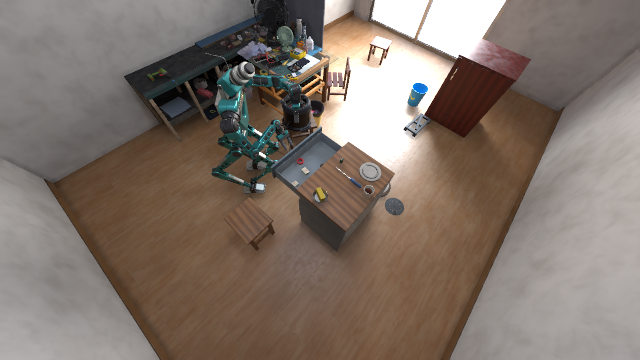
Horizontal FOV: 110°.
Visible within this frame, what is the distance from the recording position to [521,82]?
10.518 feet

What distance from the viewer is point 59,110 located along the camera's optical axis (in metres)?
1.964

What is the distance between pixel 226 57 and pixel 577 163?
337.2 cm

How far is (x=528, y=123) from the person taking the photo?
9.824 feet

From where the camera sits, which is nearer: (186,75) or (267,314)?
(267,314)

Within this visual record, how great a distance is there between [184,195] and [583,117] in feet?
13.700

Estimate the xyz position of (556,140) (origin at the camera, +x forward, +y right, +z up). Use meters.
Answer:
(2.571, 2.668, 0.446)

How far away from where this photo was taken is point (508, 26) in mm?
2933

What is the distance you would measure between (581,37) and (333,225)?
3602 mm

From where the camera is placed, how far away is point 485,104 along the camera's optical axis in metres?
2.393

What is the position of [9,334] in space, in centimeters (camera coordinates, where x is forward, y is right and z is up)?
(93.2, -127.0, -63.2)

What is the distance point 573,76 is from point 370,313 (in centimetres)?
375.1

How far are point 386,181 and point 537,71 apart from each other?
307.9 centimetres

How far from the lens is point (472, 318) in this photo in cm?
171.1

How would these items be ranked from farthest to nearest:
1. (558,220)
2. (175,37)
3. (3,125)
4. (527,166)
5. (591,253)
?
(527,166), (175,37), (3,125), (558,220), (591,253)

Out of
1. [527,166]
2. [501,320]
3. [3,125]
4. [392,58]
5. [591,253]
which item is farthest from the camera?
[392,58]

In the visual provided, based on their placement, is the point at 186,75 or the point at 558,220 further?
the point at 186,75

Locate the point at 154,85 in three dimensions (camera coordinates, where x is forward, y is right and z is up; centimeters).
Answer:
(211.4, -153.5, 87.6)

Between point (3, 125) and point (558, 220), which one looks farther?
point (3, 125)

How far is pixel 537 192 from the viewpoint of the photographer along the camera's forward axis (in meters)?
2.150

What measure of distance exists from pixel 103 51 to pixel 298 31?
1.794 meters

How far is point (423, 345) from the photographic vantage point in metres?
1.727

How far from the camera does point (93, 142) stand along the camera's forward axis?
2.299 meters
